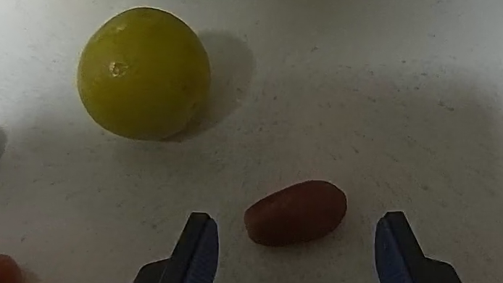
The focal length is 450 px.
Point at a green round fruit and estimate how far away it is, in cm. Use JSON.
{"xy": [143, 71], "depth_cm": 14.0}
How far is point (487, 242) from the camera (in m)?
0.140
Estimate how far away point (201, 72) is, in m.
0.152
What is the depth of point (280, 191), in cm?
14.2
